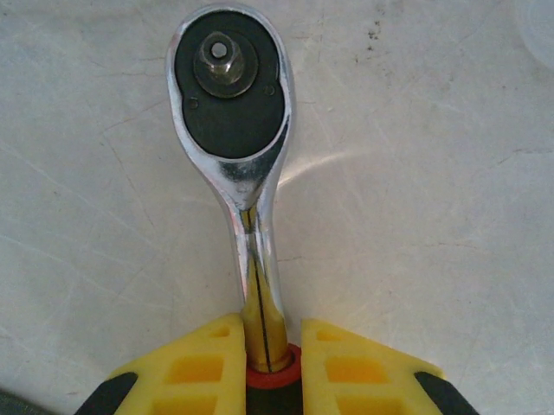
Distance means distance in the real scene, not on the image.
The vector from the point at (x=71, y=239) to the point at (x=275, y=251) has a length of 2.1in.
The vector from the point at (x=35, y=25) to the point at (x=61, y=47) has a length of 0.3in.
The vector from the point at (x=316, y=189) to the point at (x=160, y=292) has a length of 2.0in.
